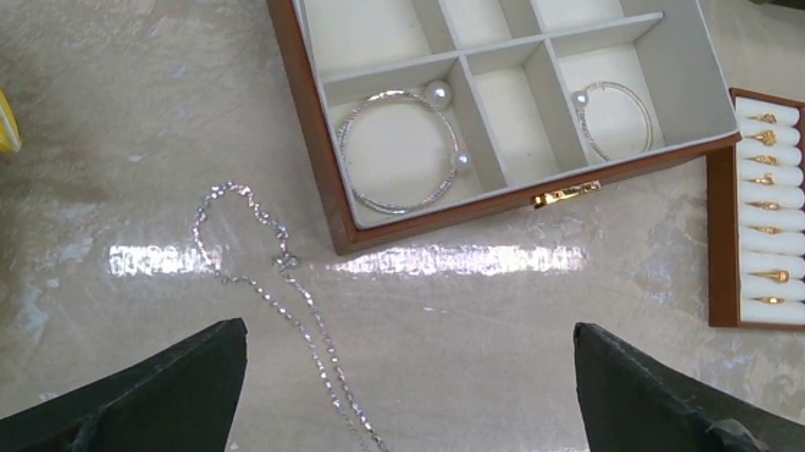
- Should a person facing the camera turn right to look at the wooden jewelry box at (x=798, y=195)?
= no
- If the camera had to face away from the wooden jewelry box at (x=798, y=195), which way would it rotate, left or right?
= left
